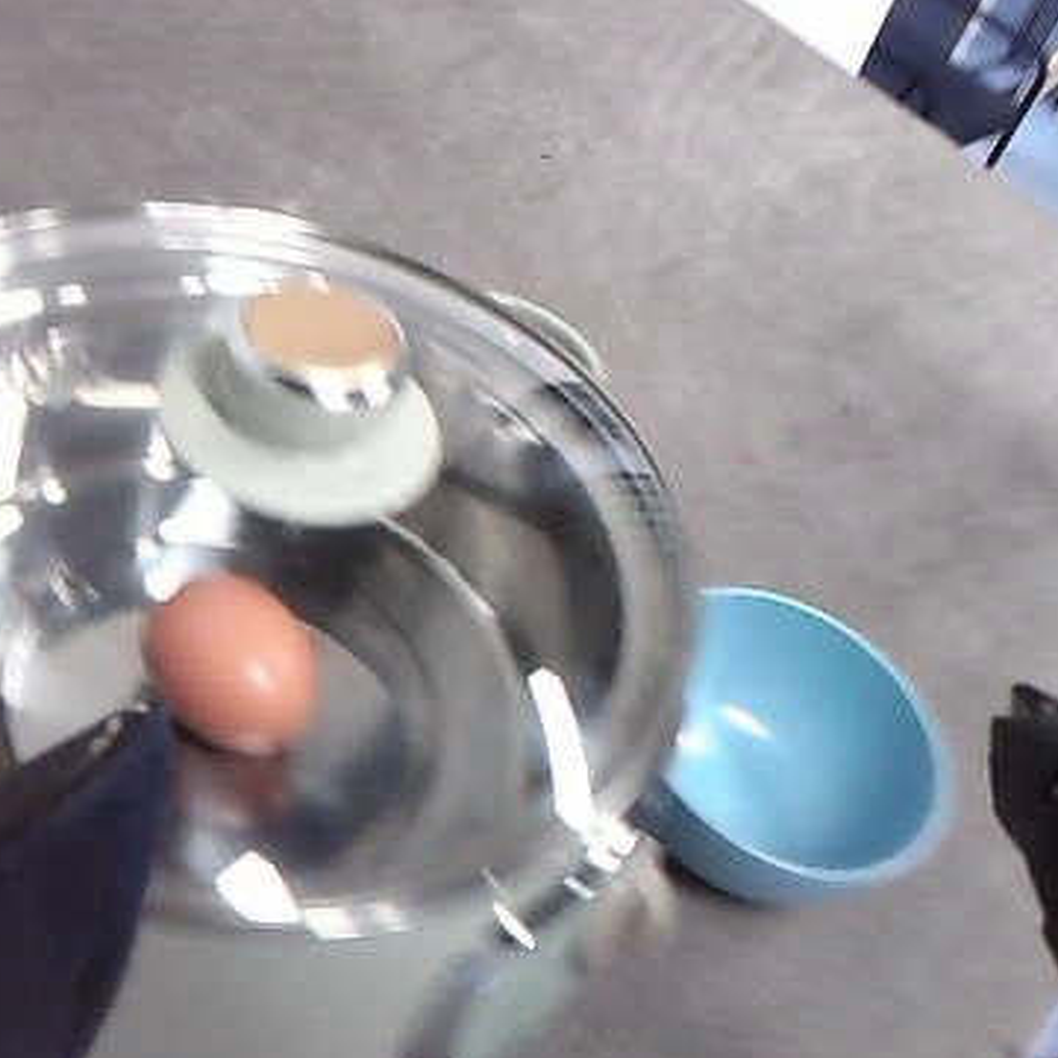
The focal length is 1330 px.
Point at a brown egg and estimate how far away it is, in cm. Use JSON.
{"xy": [233, 662], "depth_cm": 37.9}
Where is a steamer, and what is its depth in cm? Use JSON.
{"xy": [304, 1053], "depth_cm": 30.7}
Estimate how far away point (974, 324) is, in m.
0.819
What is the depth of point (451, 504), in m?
0.438
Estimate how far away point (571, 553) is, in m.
0.410
